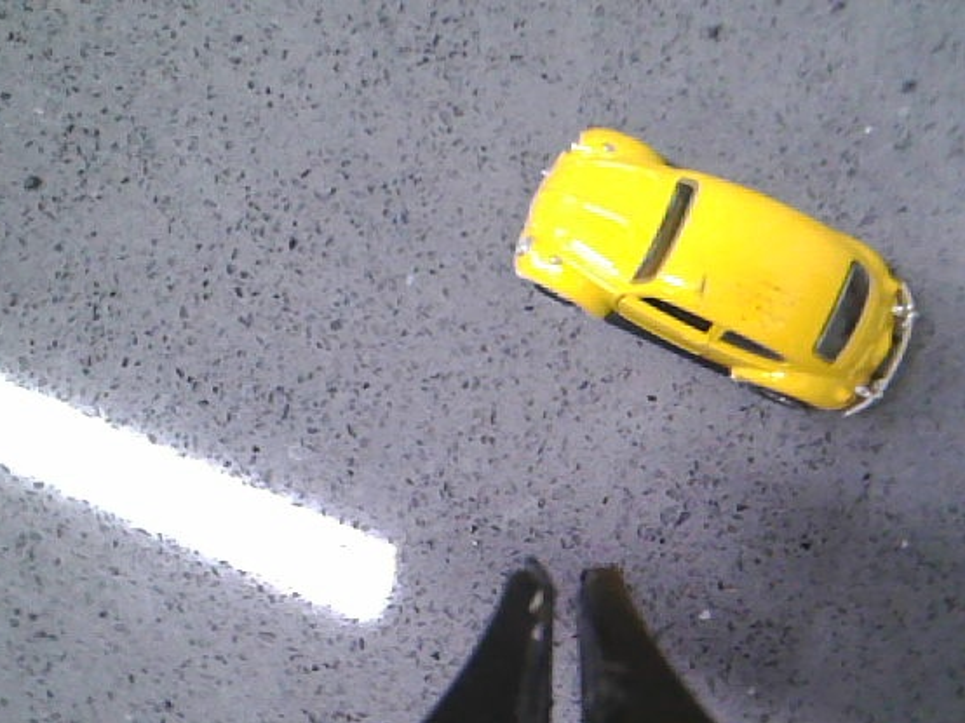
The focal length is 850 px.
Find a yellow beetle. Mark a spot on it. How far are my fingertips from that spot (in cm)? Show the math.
Where the fingertips would meet: at (559, 631), depth ≈ 11.7 cm
Yellow beetle: at (681, 256), depth ≈ 21.3 cm
Forward = object depth - fingertip depth = 21.3 - 11.7 = 9.6 cm
Right of the fingertips ≈ 3.1 cm
Down from the fingertips ≈ -6.7 cm
Distance = √(forward² + right² + down²) = √(9.6² + 3.1² + (-6.7)²) = 12.1 cm
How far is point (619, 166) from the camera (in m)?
0.228
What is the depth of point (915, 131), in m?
0.256
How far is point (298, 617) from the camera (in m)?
0.243
